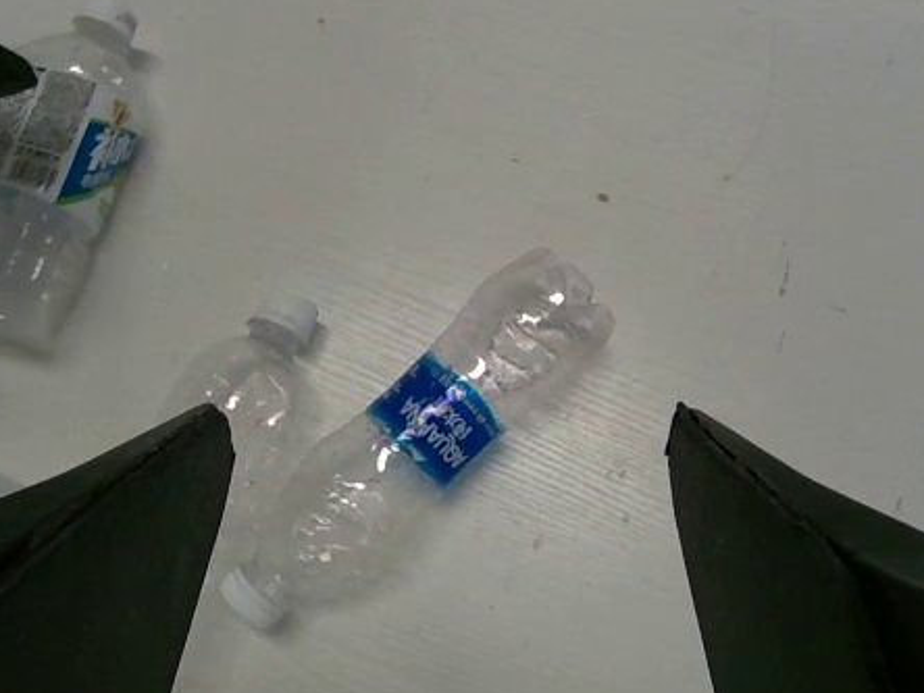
Query: How far apart are the fingertips and the bottle at pixel (x=342, y=519)? (Unit: m) Reply in plain English.
Result: Measured from the fingertips, the bottle at pixel (x=342, y=519) is 0.292 metres away.
